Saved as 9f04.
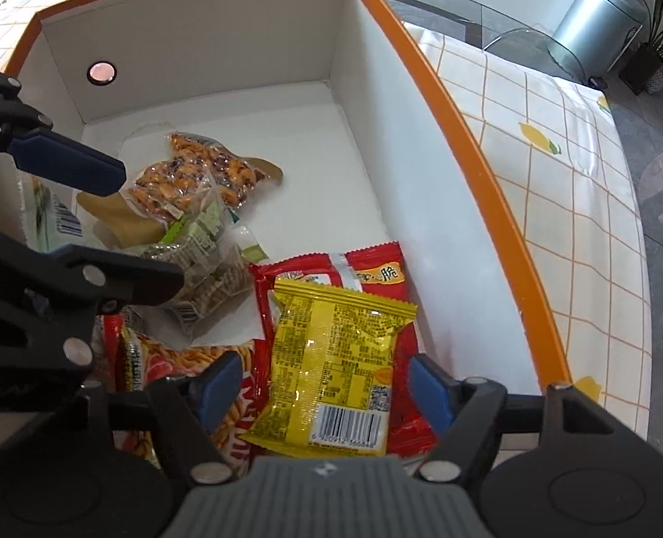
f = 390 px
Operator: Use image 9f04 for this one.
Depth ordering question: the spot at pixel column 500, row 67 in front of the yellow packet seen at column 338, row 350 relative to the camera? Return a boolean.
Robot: false
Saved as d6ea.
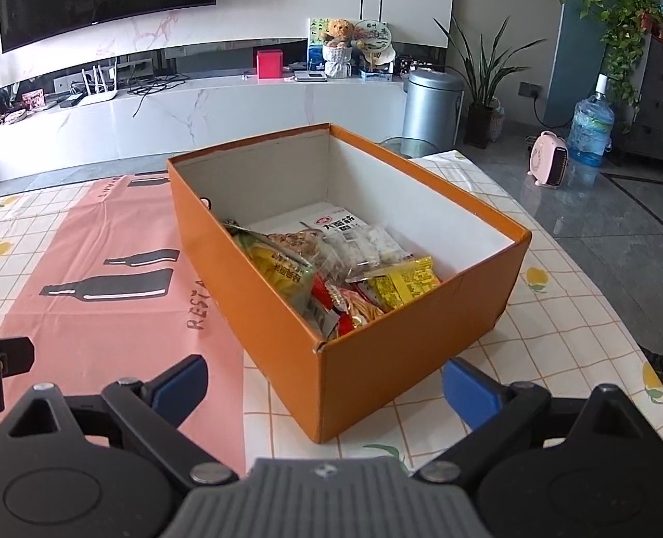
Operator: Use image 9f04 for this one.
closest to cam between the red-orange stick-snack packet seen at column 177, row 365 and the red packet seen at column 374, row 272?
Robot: the red-orange stick-snack packet
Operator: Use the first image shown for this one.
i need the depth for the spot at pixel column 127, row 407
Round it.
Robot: 8cm
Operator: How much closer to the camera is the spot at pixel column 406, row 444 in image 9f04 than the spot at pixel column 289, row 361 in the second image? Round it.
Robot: 6cm
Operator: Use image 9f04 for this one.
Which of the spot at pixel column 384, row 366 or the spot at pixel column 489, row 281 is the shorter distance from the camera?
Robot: the spot at pixel column 489, row 281
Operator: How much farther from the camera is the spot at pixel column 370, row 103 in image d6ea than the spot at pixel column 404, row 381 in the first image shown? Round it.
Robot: 153cm
